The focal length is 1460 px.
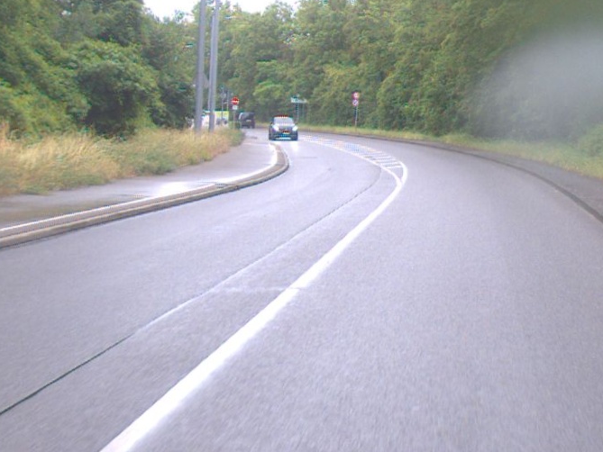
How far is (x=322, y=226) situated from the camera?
2202 centimetres

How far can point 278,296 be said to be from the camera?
13.3 m

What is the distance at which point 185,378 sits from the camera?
8902 mm

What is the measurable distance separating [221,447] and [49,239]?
12.8 metres

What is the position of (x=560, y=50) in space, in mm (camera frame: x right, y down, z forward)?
(12317, -7979, 68593)

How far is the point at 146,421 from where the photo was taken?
25.2 feet

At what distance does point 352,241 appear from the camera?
63.0ft

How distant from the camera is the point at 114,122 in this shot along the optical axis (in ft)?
148

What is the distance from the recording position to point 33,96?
137 feet

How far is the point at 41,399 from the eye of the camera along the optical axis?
834 centimetres

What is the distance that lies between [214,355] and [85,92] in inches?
1387

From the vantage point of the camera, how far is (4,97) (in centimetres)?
3797

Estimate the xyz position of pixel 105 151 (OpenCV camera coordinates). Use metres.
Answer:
(-4.93, -1.84, 38.12)

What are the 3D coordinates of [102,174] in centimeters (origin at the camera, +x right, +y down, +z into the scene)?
(-444, -113, 3375)
